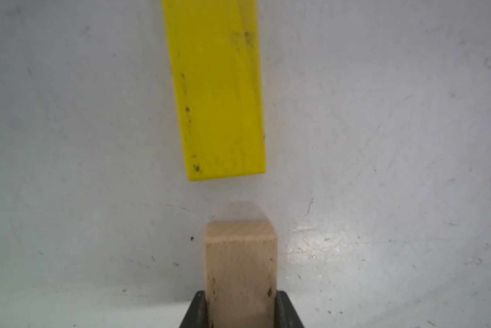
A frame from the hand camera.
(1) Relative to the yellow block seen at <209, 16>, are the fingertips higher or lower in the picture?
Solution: The fingertips are lower in the picture.
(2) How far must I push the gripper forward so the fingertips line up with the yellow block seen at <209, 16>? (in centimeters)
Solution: The forward distance from the fingertips along the gripper's pointing direction to the yellow block seen at <209, 16> is 1.3 centimeters.
